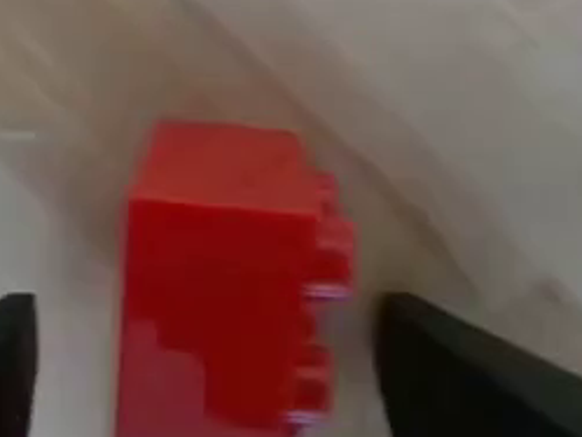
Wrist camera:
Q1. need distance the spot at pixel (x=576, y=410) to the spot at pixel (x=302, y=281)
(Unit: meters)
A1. 0.027 meters

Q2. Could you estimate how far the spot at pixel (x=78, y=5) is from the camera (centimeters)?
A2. 9.7 centimeters

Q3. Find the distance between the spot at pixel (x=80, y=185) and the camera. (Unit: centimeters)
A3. 10.6 centimeters

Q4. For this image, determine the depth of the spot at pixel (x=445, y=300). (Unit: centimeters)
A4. 11.5 centimeters

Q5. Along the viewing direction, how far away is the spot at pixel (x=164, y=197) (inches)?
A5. 2.9 inches

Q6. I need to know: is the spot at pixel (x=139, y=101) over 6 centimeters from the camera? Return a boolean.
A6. True

